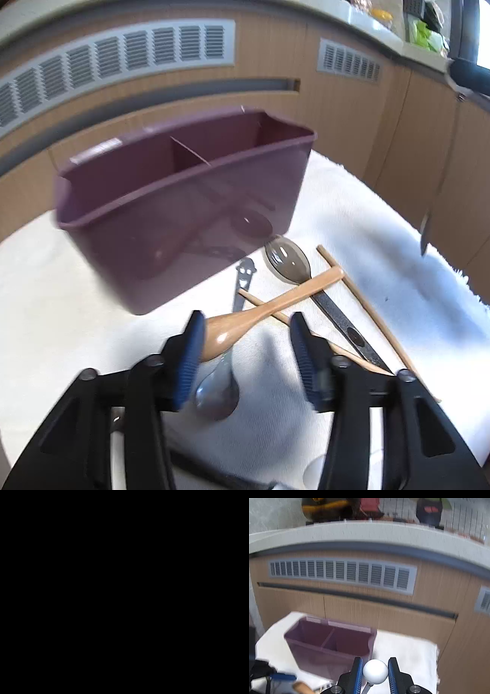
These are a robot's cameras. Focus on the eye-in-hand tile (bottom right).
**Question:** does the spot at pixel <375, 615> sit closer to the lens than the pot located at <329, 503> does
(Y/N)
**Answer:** Y

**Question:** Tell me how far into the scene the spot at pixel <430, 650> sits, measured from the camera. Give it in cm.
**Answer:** 37.5

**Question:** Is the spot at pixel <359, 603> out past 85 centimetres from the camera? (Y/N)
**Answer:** N

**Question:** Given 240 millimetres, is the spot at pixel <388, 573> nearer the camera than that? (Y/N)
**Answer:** N

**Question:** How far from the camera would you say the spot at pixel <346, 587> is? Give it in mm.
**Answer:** 452

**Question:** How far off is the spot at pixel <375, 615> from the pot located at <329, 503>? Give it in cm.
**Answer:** 52.0

